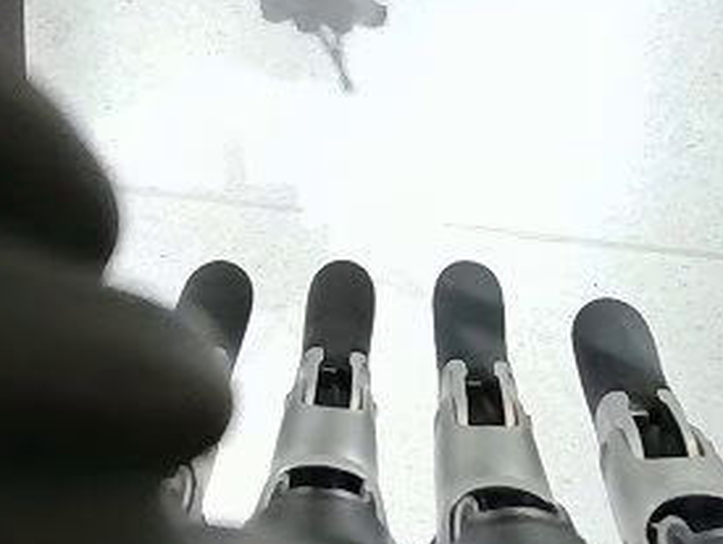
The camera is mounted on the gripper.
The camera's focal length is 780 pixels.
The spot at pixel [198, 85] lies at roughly 564 millimeters from the camera.
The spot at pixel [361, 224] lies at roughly 581 millimeters from the camera.
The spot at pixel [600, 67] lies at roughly 540 millimeters from the camera.
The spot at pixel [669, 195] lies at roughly 551 millimeters from the camera.
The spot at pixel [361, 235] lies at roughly 578 millimeters from the camera.
